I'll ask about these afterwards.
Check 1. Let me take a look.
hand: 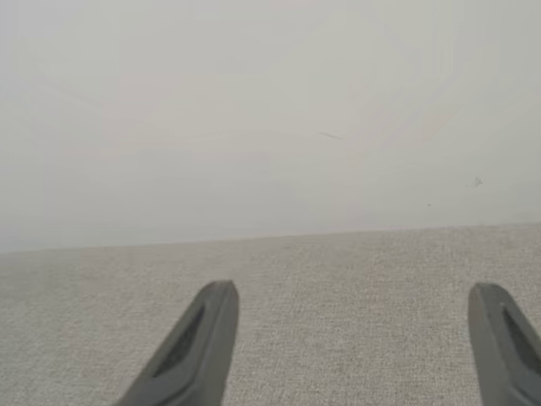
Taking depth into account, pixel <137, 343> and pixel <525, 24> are 17 inches apart.
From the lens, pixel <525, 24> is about 20 inches away.
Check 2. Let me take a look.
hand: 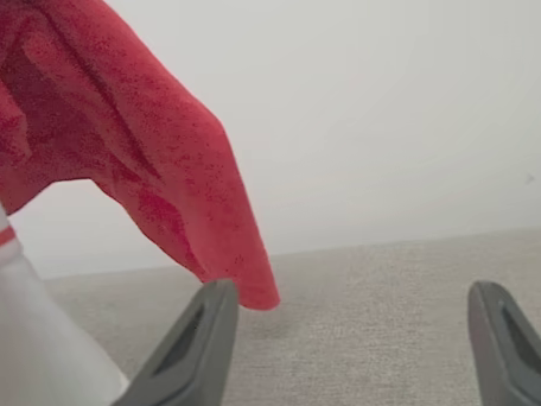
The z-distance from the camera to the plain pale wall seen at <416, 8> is 19 inches.
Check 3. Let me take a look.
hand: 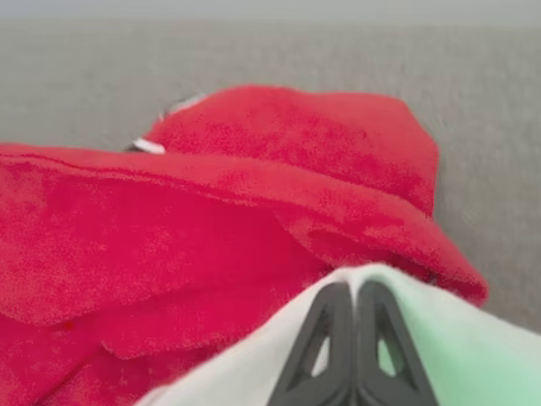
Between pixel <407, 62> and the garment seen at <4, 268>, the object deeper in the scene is pixel <407, 62>.
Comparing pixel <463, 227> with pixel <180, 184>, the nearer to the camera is pixel <180, 184>.
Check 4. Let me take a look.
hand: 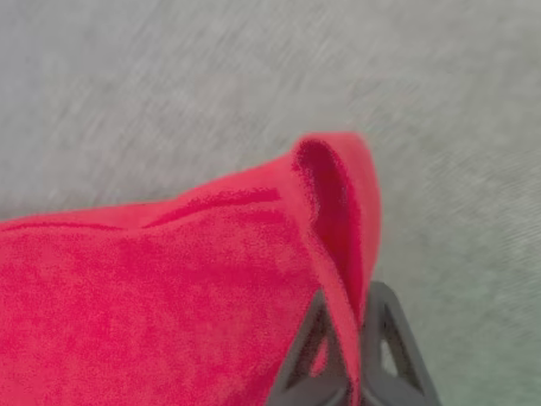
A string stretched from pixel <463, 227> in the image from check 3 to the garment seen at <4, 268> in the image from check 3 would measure 6 inches.
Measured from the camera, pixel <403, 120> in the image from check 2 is 21 inches away.
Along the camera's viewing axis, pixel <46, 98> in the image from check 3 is 12 inches out.
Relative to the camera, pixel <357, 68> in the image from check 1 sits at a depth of 22 inches.
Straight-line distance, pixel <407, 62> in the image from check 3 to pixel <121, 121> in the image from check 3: 5 inches.
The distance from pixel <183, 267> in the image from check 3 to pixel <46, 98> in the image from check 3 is 6 inches.
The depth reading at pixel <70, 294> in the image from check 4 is 6 inches.
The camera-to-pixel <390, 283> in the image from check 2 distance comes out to 13 inches.
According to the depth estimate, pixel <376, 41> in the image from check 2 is 20 inches from the camera.
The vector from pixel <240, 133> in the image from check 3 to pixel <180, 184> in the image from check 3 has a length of 1 inch.
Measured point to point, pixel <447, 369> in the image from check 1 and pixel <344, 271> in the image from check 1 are 5 inches apart.
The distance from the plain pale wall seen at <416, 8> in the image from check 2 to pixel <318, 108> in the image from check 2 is 5 inches.
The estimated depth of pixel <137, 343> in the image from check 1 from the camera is 14 inches.
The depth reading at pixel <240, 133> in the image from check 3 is 7 inches.
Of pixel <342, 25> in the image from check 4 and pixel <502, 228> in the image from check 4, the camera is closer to pixel <502, 228> in the image from check 4.
